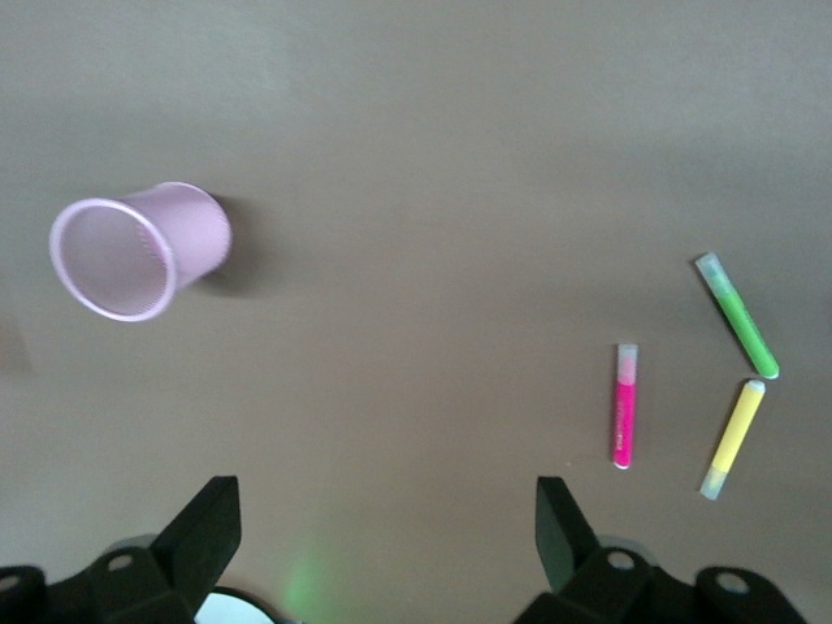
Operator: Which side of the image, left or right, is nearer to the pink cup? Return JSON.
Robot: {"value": "left"}
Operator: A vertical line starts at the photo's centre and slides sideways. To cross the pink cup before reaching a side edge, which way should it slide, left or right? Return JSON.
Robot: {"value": "left"}
